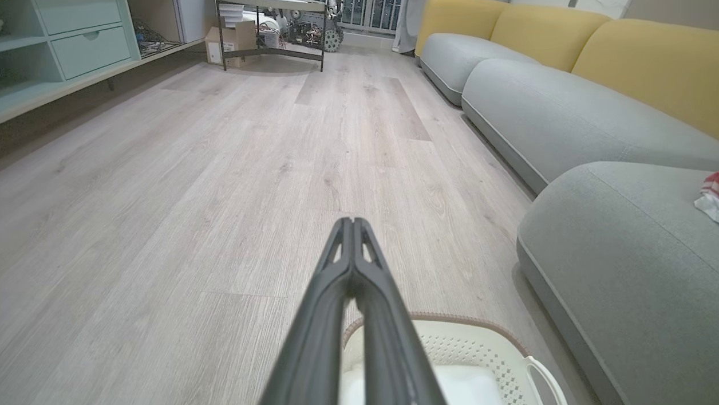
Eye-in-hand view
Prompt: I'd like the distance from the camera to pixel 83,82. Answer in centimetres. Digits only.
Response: 103.2

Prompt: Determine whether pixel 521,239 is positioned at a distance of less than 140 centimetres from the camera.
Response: Yes

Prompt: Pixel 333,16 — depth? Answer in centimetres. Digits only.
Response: 270.2

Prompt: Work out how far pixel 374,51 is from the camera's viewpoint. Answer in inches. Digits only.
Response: 122.0

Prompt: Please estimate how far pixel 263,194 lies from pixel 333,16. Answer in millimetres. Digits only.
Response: 2570

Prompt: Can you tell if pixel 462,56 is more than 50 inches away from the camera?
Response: Yes

